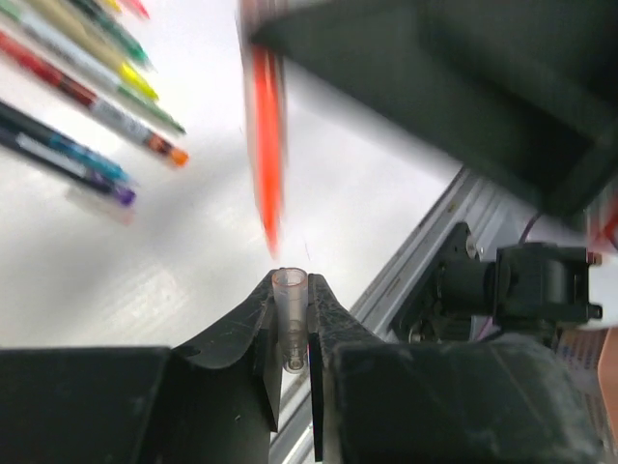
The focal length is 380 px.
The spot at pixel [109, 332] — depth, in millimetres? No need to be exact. 205 millimetres
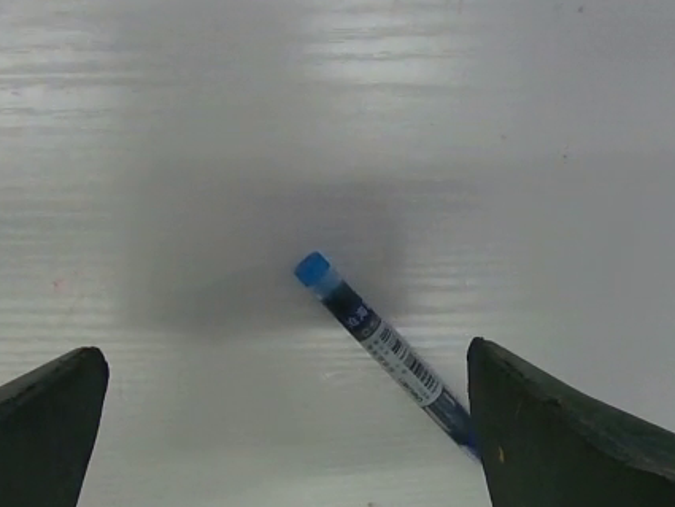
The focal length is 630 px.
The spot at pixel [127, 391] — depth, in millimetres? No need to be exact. 185 millimetres
